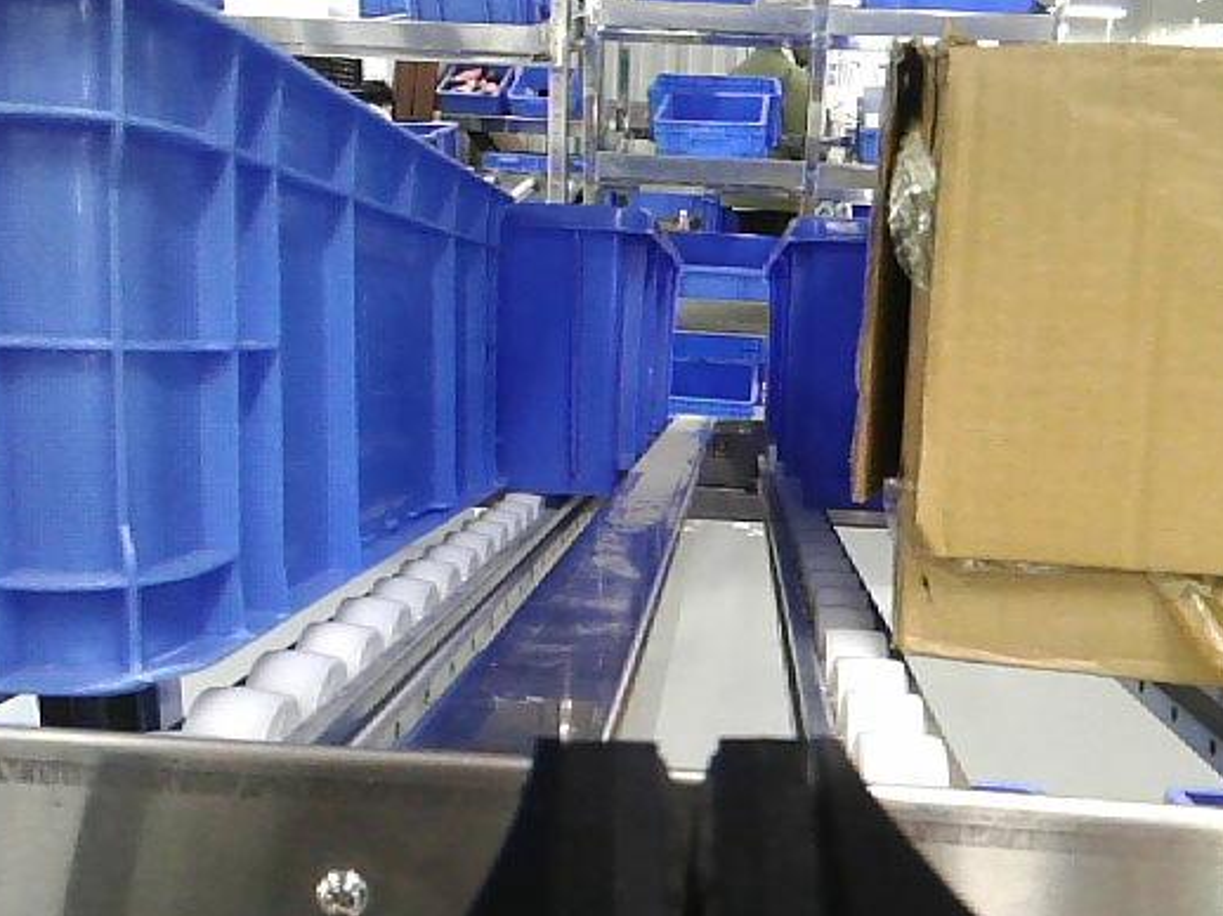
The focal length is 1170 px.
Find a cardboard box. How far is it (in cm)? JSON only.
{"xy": [1162, 367], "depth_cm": 34.3}
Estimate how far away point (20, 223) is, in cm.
25.5
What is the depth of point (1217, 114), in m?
0.34
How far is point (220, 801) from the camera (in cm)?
20.2
